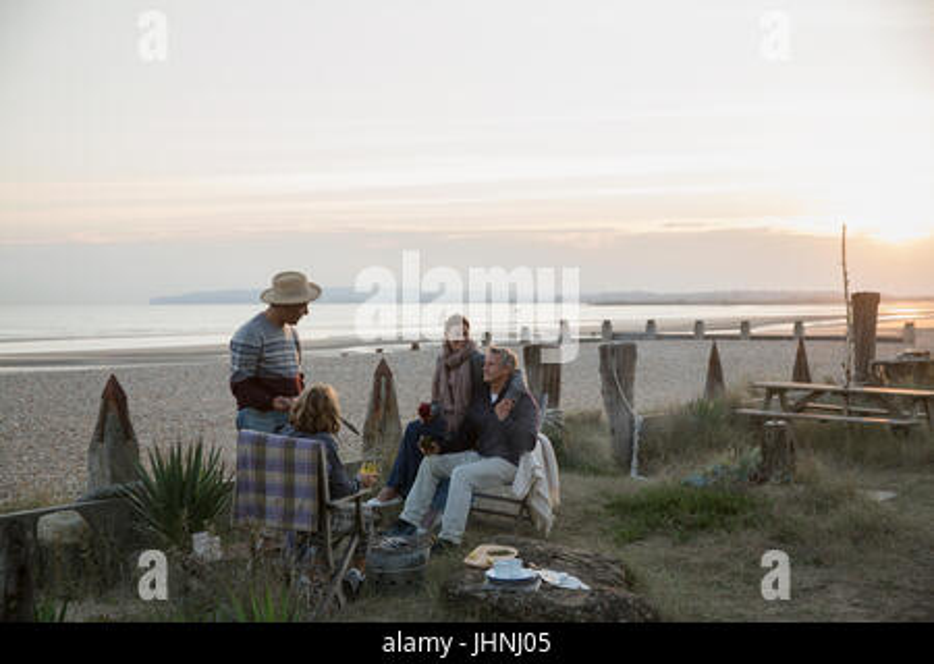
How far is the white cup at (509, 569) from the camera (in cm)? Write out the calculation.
Edges: (490, 569), (524, 568)
Actual size ≈ 19.0 cm
Apparent size = √((524 - 490)² + (569 - 568)²) = 34 px
Focal length ≈ 880 px
Depth = focal length · actual size / apparent size = 880 · 19.0 / 34 = 491.8 cm
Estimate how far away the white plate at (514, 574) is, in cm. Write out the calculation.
Edges: (485, 575), (537, 575)
Actual size ≈ 28.5 cm
Apparent size = 537 - 485 = 52 px
Depth = focal length · actual size / apparent size = 880 · 28.5 / 52 = 482.3 cm
